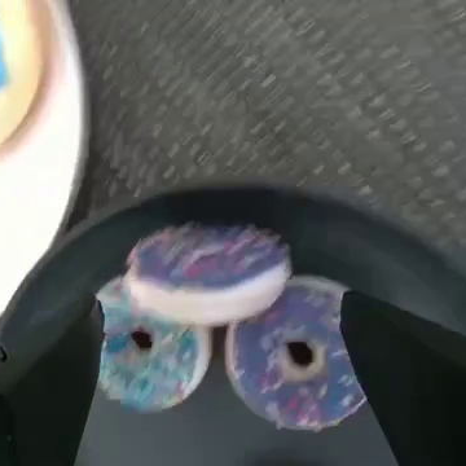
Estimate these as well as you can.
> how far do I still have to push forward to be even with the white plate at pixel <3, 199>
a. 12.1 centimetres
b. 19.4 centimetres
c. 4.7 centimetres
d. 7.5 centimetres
d
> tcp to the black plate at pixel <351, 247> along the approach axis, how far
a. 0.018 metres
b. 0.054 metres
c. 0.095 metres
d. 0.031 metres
d
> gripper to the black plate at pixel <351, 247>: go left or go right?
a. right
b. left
a
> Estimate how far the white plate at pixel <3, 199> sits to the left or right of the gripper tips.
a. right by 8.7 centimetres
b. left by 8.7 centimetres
b
